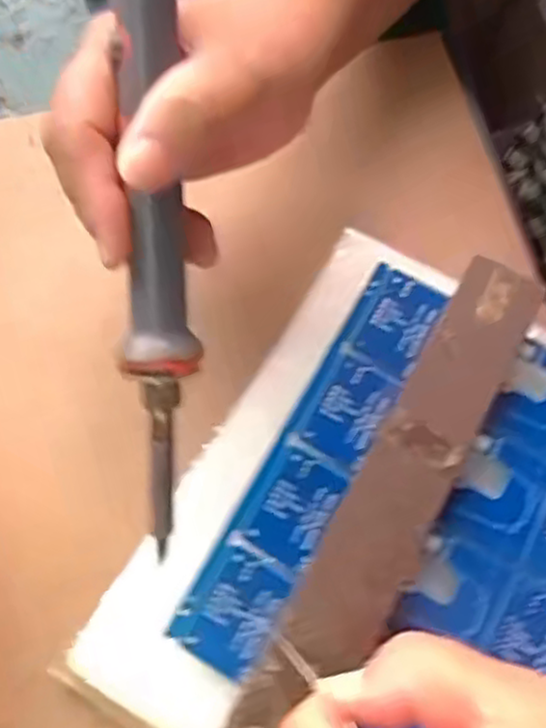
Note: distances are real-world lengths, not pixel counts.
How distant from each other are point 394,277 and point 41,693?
205 millimetres

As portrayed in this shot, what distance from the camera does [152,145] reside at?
19.4cm

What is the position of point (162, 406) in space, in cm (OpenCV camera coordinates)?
(-3.5, 1.3, 23.2)

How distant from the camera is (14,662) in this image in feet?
0.912

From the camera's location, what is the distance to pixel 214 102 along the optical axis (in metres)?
0.195

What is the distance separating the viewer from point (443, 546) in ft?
0.872

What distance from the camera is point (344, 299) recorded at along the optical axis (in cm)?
29.5

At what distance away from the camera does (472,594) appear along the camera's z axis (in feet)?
0.858

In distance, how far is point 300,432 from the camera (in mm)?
277

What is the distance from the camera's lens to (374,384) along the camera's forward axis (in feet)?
0.919

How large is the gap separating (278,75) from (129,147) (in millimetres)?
56

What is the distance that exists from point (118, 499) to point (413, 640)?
13.5 cm

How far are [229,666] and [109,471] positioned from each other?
3.50 inches

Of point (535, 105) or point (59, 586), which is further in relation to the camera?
point (535, 105)

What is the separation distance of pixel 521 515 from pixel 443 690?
3.52 inches

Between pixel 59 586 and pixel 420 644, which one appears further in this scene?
pixel 59 586

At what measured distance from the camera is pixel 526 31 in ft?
3.031

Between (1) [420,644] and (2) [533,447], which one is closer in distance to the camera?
(1) [420,644]

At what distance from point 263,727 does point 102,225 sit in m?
0.163

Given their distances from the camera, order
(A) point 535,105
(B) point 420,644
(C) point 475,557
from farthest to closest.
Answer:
(A) point 535,105 > (C) point 475,557 > (B) point 420,644

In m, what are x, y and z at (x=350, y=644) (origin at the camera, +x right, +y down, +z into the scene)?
(0.025, 0.089, 0.243)

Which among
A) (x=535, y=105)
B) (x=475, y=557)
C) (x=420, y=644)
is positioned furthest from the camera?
(x=535, y=105)

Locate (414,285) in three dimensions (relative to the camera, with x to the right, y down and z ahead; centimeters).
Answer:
(5.7, -3.3, 29.0)
